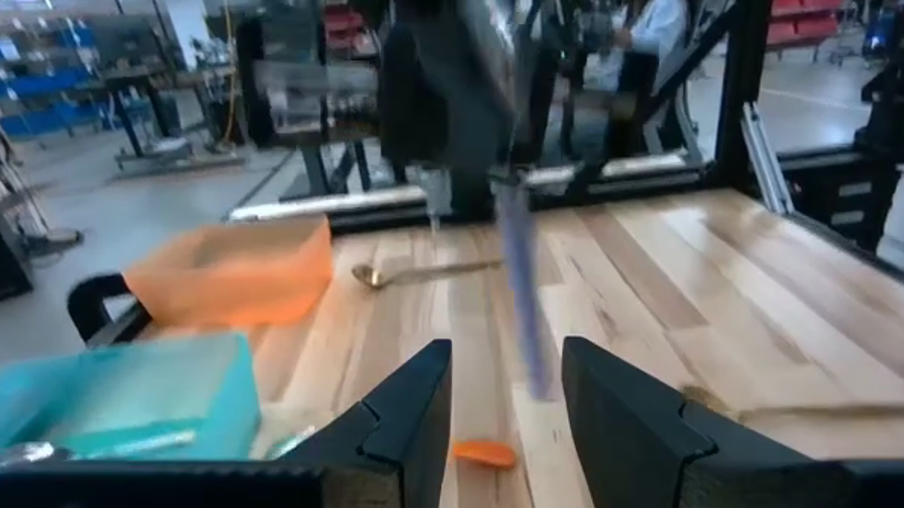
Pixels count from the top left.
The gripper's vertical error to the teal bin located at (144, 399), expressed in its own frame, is 6.3 inches down.
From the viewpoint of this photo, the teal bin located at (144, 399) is 14.6 inches away.
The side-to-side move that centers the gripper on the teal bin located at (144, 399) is 10.2 inches to the left.
